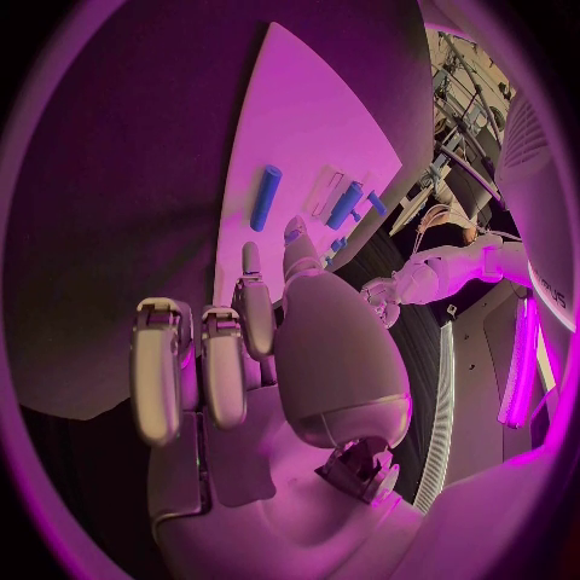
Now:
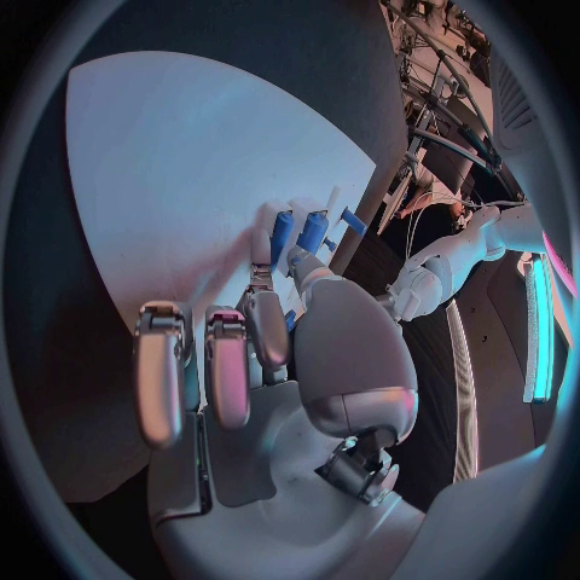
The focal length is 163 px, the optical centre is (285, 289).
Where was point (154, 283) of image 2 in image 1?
[254, 180]
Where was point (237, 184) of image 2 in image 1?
[319, 142]
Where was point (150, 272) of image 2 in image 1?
[256, 171]
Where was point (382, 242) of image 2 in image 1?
[392, 243]
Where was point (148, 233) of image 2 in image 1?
[268, 144]
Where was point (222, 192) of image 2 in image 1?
[311, 143]
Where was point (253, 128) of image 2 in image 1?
[337, 112]
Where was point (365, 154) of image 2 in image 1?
[393, 149]
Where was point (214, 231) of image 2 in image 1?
[298, 165]
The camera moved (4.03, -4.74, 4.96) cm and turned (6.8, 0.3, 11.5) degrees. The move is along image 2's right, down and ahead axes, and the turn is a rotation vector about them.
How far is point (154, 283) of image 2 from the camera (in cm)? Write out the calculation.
In image 1: (254, 180)
Lens distortion: too large to triangulate
Depth ≈ 7.9 cm
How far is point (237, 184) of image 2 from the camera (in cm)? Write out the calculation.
In image 1: (319, 142)
Lens distortion: too large to triangulate
Depth ≈ 9.0 cm
